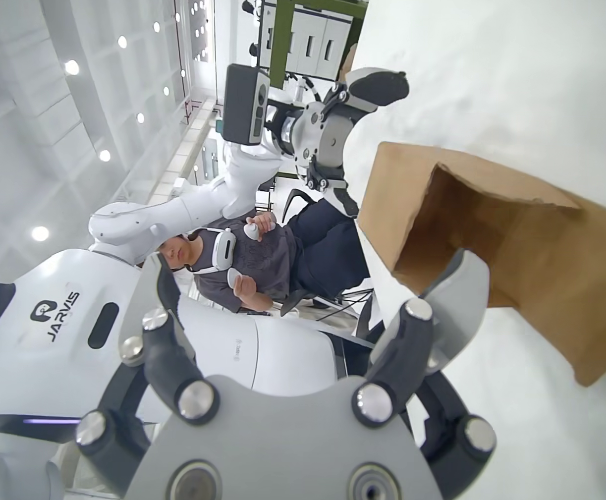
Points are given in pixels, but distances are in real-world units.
The estimated distance from the point at (249, 239) to the point at (169, 143) is 6.47 meters.
Taking depth into account, the point at (496, 395) and the point at (167, 144) are 7.29 meters apart.
The point at (114, 288) and the point at (144, 163) sit about 6.29 meters from each other.
From where the picture was taken, the point at (114, 288) is about 0.37 meters away.
Of the point at (144, 163) and the point at (496, 395), the one farther from the camera is the point at (144, 163).
Seen from the camera, the point at (169, 143) lies at a depth of 5.83 meters.
